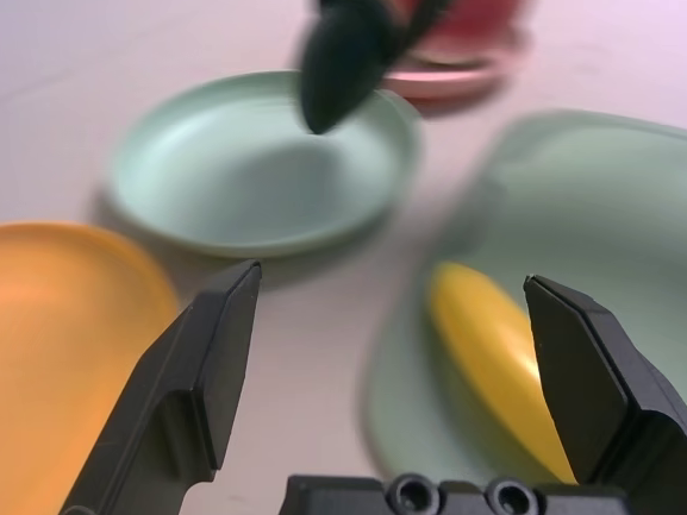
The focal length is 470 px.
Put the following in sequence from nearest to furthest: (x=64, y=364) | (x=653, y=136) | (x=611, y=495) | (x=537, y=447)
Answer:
(x=611, y=495) < (x=537, y=447) < (x=64, y=364) < (x=653, y=136)

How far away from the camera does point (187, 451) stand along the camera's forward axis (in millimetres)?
85

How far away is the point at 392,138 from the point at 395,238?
88 mm

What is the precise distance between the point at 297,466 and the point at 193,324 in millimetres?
117

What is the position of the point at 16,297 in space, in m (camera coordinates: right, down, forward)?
(-0.172, 0.021, 0.248)

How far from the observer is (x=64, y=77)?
438 mm

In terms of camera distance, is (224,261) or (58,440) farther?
(224,261)

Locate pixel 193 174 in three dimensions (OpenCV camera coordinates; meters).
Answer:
(-0.099, -0.055, 0.311)

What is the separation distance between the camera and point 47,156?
1.155ft

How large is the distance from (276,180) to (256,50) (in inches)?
8.49

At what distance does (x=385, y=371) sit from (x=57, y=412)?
0.144 m

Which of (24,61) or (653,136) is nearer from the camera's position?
(653,136)

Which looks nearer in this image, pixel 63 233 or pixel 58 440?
pixel 58 440

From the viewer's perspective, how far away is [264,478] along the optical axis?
183 millimetres

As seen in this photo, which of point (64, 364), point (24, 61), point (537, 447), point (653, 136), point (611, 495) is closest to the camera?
point (611, 495)

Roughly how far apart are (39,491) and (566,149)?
0.346m

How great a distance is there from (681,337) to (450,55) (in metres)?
0.288

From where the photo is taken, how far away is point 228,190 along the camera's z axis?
300 millimetres

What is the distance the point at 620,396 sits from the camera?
79 mm

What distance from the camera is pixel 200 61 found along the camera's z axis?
0.446 m

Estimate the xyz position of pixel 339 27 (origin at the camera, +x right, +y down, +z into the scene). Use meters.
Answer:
(-0.002, -0.129, 0.262)

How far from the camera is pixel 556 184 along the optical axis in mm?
293

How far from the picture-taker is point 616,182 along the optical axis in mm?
292
